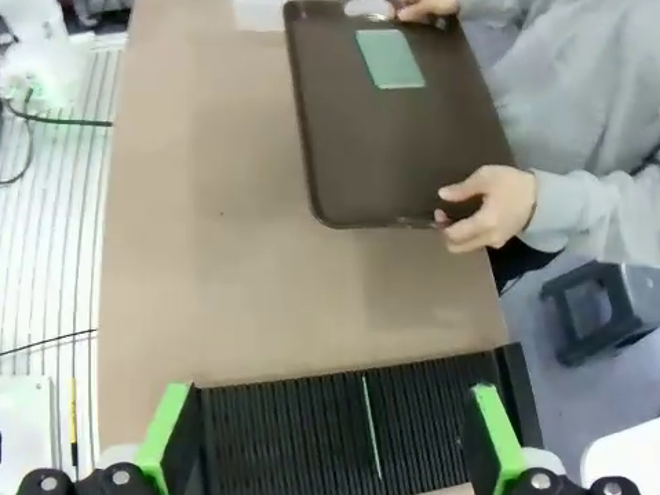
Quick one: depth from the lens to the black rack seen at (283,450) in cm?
approximately 58.8 centimeters

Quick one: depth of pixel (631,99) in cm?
approximately 51.4 centimeters

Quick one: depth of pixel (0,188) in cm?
approximately 84.7 centimeters

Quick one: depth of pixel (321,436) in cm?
approximately 60.1 centimeters

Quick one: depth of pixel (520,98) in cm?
approximately 68.4 centimeters

